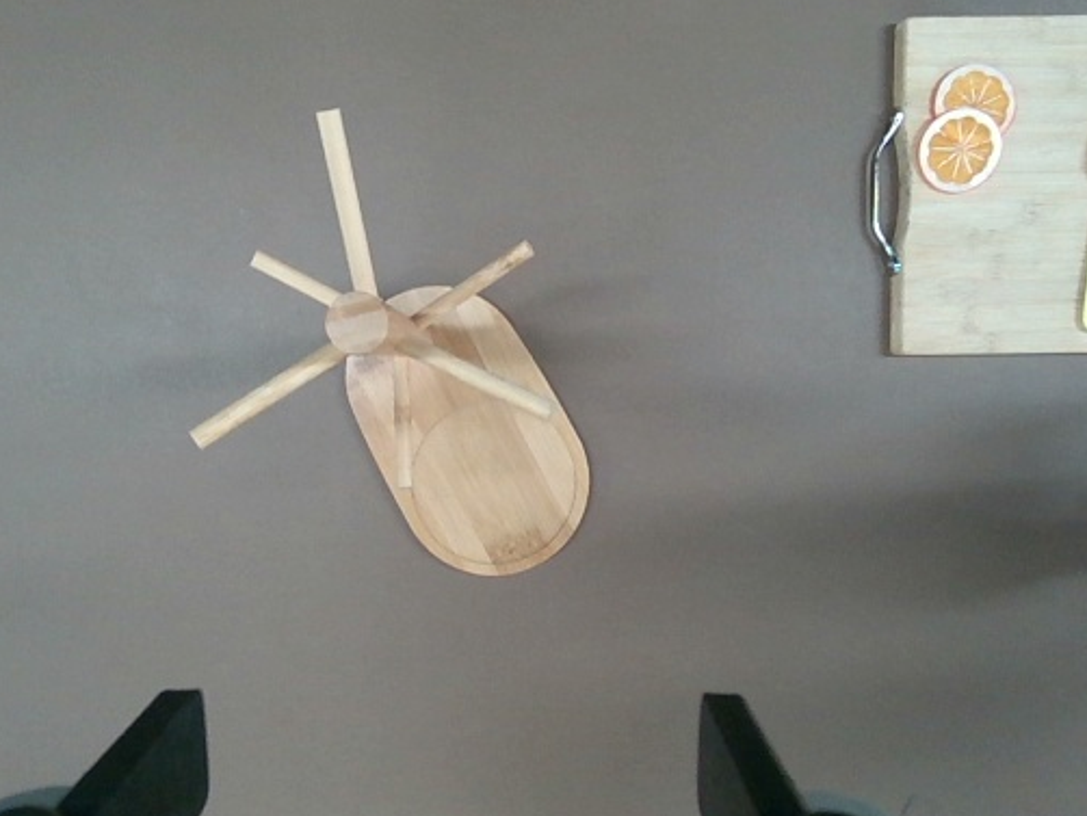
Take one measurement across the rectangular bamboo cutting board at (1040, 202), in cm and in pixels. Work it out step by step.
True span ≈ 23.6 cm
Edge pixels: (1040, 18), (1040, 351)
Span in pixels = 351 - 18 = 333 px
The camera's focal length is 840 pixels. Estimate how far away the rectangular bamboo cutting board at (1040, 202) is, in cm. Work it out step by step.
Distance from the camera = focal length · true span / span in pixels = 840 · 23.6 / 333 = 59.5 cm
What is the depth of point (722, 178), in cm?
60.8
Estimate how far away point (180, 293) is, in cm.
60.4
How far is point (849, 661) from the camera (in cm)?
64.0
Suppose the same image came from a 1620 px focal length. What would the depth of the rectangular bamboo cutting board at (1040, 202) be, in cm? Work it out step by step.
Distance from the camera = focal length · true span / span in pixels = 1620 · 23.6 / 333 = 114.8 cm
